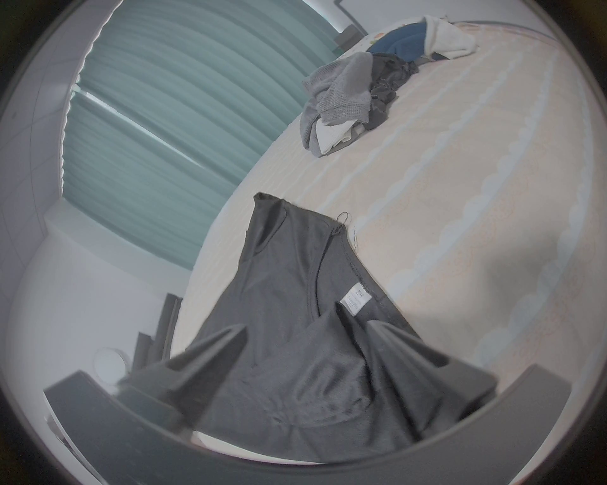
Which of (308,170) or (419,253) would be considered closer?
(419,253)

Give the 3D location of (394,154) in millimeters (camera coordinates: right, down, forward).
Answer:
(116, -112, 176)

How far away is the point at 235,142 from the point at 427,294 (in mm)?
1629

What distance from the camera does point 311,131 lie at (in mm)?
332

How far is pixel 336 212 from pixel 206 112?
5.145ft

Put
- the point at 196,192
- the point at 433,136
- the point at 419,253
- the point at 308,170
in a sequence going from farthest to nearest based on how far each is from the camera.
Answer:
the point at 196,192
the point at 308,170
the point at 433,136
the point at 419,253

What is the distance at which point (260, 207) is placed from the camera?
29.0 centimetres

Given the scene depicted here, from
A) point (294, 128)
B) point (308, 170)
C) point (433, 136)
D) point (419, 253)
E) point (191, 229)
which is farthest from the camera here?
point (191, 229)

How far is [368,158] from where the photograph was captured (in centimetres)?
21.0

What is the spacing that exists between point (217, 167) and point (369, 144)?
62.30 inches

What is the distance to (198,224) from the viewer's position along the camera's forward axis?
1773 mm

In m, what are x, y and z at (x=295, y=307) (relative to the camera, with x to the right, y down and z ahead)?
(-0.009, 0.075, 0.181)

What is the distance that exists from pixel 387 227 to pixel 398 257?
0.109 feet

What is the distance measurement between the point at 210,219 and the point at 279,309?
192.4 cm

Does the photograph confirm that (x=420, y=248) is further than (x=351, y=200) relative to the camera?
No

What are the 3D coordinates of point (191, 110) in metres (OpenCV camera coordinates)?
(-0.933, -1.104, 0.963)

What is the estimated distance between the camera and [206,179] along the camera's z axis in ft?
4.70

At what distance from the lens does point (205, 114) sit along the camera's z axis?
40.18 inches

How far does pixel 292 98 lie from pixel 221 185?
1050mm

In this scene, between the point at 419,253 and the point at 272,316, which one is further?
the point at 272,316

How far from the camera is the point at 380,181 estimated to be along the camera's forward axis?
0.18 meters

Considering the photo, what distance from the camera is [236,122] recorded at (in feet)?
3.71

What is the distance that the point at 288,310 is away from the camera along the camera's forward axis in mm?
187
